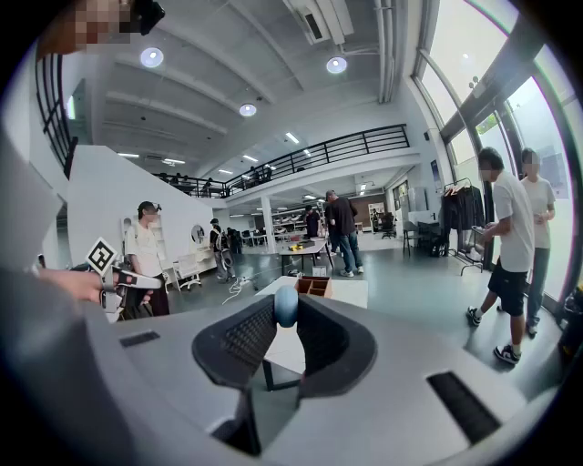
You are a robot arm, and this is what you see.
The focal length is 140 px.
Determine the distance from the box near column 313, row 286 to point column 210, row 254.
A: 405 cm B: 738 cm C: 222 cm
A

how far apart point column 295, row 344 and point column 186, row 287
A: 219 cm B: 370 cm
B

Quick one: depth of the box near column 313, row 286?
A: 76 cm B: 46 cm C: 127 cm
A

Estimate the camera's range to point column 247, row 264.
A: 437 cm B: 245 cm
A

